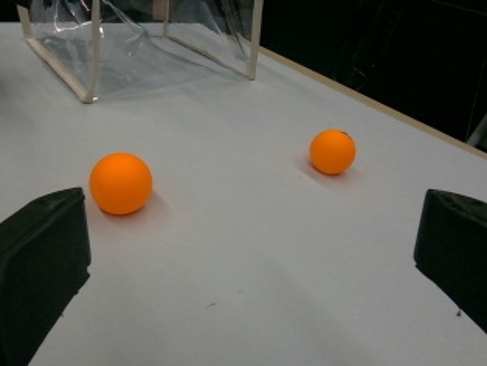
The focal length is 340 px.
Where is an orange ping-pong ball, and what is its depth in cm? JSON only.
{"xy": [121, 176], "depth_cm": 20.6}
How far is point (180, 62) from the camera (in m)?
0.471
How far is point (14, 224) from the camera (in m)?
0.066
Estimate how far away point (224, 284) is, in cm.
19.3
